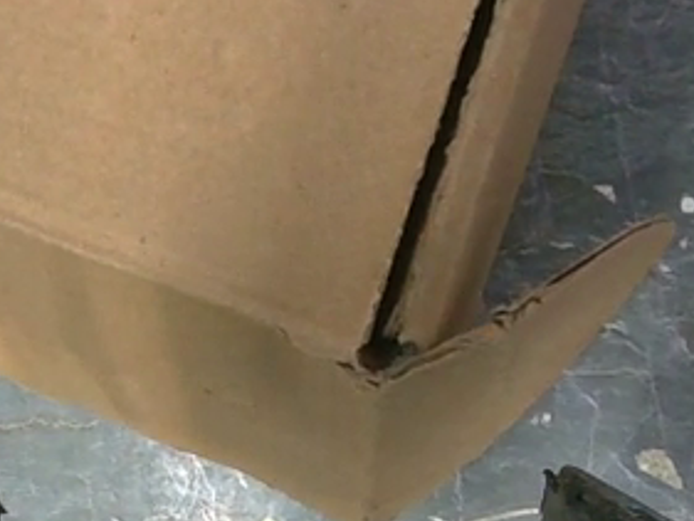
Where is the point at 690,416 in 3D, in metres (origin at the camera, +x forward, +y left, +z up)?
(0.173, -0.061, -0.028)

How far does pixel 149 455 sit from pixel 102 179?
97 millimetres

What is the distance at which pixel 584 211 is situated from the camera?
0.174 m

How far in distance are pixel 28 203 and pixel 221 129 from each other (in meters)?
0.028

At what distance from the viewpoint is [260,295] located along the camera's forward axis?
116 mm

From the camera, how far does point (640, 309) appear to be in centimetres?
17.3

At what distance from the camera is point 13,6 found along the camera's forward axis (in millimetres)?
122

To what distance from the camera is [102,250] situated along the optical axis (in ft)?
0.395

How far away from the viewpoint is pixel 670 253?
0.171 meters

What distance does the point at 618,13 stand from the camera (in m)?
0.170

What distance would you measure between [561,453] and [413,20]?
0.098 meters

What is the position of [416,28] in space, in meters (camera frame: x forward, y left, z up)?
(0.111, -0.007, 0.025)

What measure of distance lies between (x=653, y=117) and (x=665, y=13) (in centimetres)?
1.7

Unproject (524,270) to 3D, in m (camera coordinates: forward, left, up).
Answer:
(0.178, -0.032, -0.002)

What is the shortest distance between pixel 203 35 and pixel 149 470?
0.374 ft

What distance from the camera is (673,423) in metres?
0.174

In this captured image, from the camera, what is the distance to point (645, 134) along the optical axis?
0.559 ft
